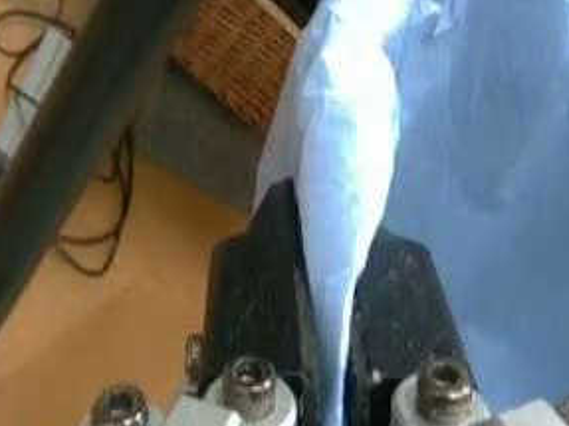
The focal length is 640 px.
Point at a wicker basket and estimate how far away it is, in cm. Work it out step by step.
Position in the image: (236, 42)
Opposite edges: (208, 87), (278, 8)
Apparent size = √((278 − 208)² + (87 − 8)²) = 106 px
Physical size ≈ 17.5 cm
Depth = focal length × physical size ÷ apparent size = 640 × 17.5 ÷ 106 = 105.7 cm
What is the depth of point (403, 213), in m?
0.190
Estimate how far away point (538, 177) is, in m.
0.195
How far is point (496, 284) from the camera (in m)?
0.214
